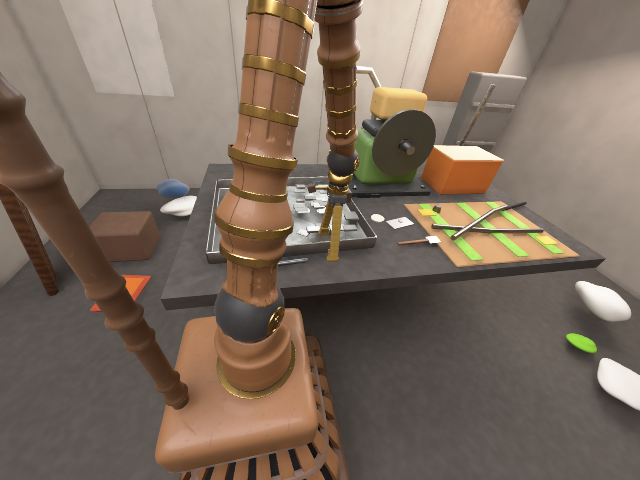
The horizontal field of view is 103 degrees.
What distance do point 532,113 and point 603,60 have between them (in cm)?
61.9

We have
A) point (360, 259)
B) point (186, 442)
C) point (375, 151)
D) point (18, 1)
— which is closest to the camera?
point (186, 442)

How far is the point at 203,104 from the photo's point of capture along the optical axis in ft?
7.69

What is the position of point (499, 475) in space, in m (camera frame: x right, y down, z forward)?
(0.779, 1.022, 1.100)

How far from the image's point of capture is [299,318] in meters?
0.82

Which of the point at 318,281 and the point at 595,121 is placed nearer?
the point at 318,281

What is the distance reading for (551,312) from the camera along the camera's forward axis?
1.85 metres

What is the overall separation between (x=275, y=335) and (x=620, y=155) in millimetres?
3136

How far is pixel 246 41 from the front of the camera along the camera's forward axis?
33.7 centimetres

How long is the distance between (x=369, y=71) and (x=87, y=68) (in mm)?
2280

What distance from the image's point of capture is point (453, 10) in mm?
2250

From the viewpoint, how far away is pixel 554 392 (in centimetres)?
139.8

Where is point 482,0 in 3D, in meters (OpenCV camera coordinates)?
(1.439, -2.122, 2.245)

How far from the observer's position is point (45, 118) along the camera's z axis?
6.613 feet

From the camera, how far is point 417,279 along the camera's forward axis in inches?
39.75

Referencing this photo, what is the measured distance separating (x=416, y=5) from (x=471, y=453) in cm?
317.5

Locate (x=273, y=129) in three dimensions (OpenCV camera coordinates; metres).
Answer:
(-0.068, -0.160, 0.368)

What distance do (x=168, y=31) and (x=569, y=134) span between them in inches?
144.32

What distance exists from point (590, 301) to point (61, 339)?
3210 millimetres

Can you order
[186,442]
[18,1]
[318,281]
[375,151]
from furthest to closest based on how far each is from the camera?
1. [18,1]
2. [375,151]
3. [318,281]
4. [186,442]

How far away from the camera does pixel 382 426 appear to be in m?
1.20

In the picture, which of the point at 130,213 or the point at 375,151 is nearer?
the point at 375,151

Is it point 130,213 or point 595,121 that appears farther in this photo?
point 595,121
